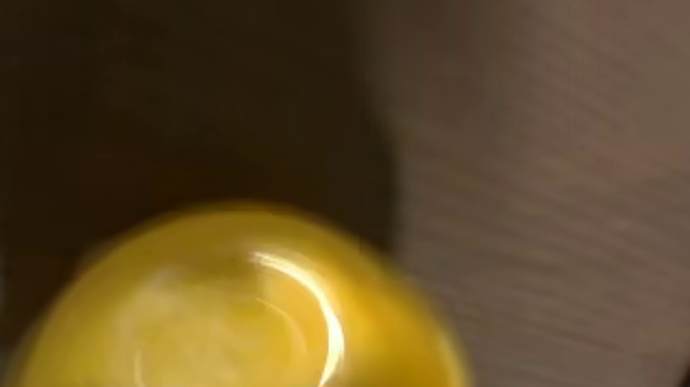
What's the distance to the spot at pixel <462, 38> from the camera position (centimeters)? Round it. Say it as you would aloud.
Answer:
twelve centimetres
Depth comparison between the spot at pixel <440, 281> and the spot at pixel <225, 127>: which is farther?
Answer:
the spot at pixel <440, 281>
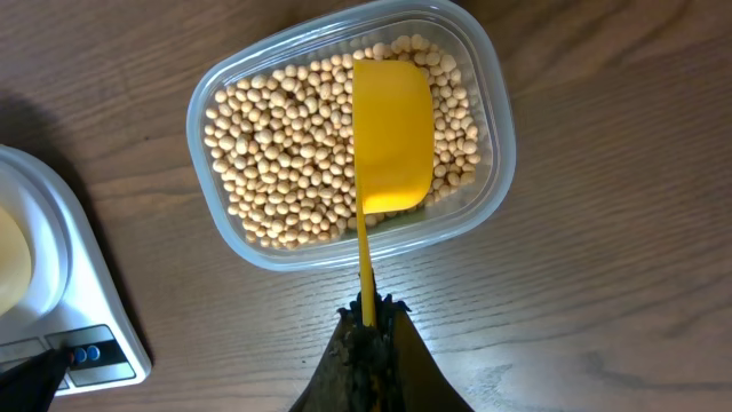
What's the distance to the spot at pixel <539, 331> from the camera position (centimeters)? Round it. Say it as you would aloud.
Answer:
twenty-six centimetres
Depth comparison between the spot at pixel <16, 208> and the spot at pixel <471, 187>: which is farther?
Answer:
the spot at pixel <16, 208>
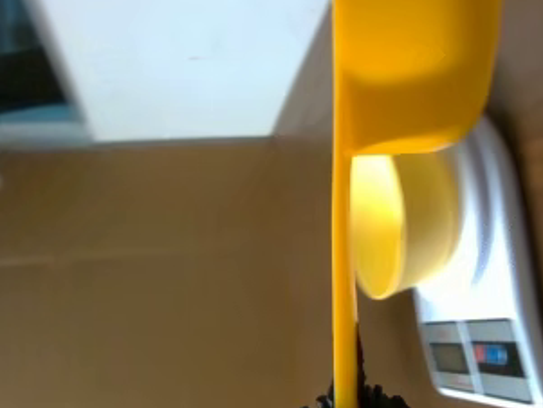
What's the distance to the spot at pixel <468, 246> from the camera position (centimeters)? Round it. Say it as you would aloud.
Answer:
thirty-seven centimetres
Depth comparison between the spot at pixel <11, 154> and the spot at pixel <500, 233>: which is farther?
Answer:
the spot at pixel <11, 154>
